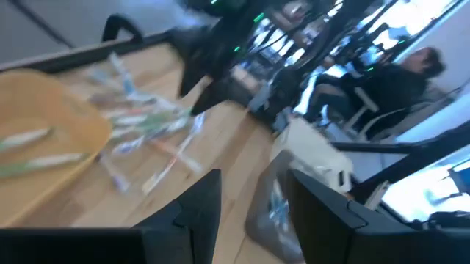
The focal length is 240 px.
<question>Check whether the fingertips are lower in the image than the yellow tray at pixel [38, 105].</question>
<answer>yes</answer>
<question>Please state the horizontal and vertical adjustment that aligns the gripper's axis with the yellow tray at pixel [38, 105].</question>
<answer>left: 11.6 in, then down: 0.8 in</answer>
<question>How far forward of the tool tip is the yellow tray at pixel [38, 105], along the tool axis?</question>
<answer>9.2 in</answer>
